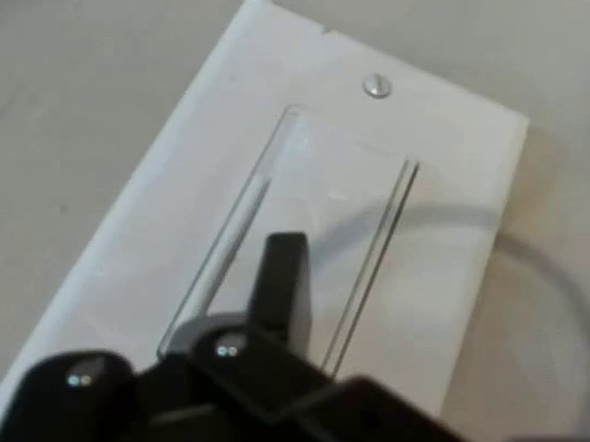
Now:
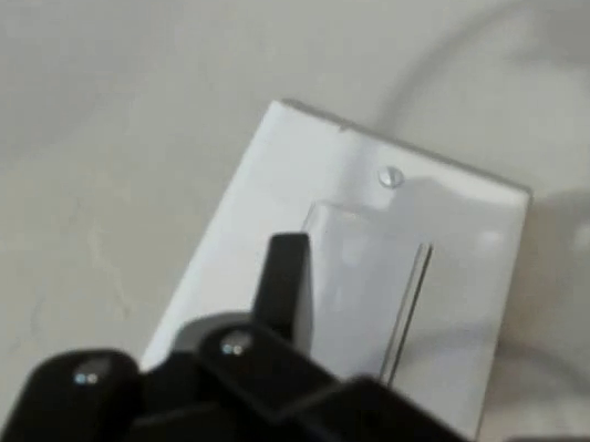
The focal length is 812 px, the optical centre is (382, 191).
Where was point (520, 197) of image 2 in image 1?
[519, 122]
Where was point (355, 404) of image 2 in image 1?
on the gripper
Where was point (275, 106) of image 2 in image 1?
[251, 0]
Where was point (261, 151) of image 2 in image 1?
[232, 46]
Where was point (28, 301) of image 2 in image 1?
out of view
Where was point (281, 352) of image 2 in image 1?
on the gripper
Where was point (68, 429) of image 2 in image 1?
on the gripper
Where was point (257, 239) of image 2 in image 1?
[220, 142]
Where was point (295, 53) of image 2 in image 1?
out of view
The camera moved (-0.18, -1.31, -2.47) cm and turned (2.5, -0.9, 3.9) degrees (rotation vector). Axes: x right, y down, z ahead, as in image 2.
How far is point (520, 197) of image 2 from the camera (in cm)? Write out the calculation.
In image 1: (519, 122)
Lens distortion: small
Corrected for the turn = (519, 122) rotated by (-2.5, 0.9, -3.9) degrees = (528, 148)
Parallax in y = 148 - 197 = -49 px
Pixels from centre = 148 - 191 = -43 px
Depth = (focal length · move down - pixels from centre · move ahead) / parallax = (812 · (-1.31) - (-43) · (-2.47)) / (-49) = (-1063.72 - 106.21) / (-49) = -1169.93 / (-49) = 23.9 cm
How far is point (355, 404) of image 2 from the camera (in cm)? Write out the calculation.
In image 1: it moves with the camera, so can't triangulate
Estimated depth ≈ 9.4 cm
